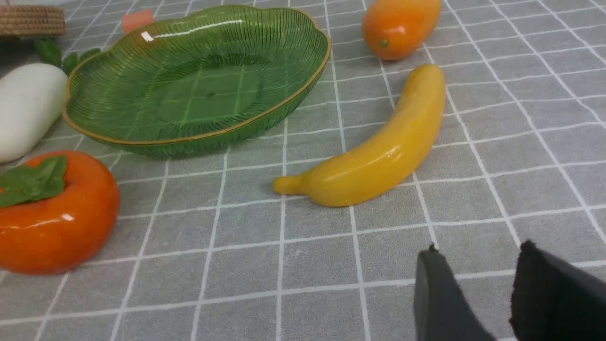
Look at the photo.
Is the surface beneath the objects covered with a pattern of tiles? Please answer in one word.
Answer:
Yes
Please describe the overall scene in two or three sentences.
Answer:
Several pieces of imitation or real produce are arranged on a grey tiled surface around a green dish with a thin golden rim. A yellow banana lies near the middle, while a round orange-red item with green leaves sits at the left and another orange item is at the top. Dark gripper fingers are visible at the lower right.
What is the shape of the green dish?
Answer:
The green dish is oval and shallow.
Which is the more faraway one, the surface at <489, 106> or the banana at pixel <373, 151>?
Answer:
the surface at <489, 106>
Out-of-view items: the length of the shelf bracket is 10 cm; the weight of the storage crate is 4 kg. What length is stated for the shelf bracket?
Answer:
The stated length of the shelf bracket is 10 cm.
